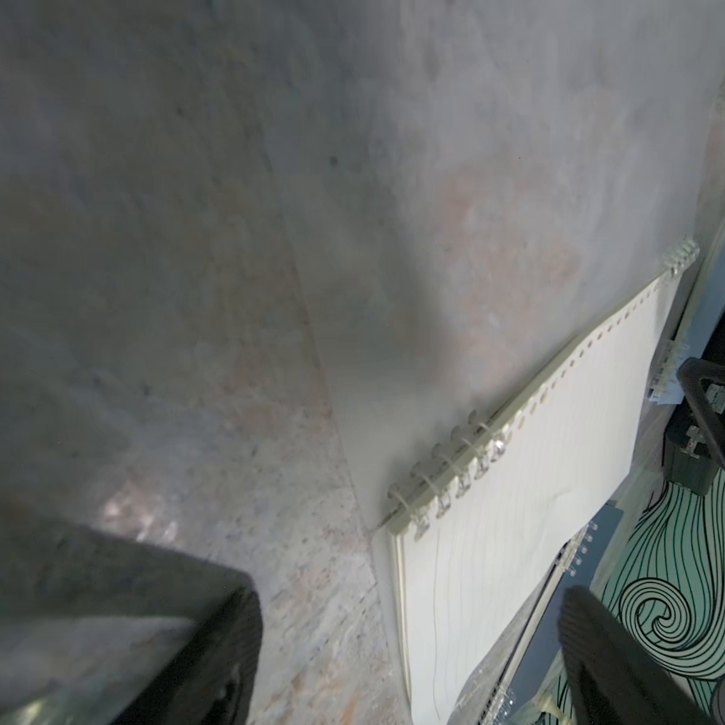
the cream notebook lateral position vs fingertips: 4.5 cm right
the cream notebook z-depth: 18.2 cm
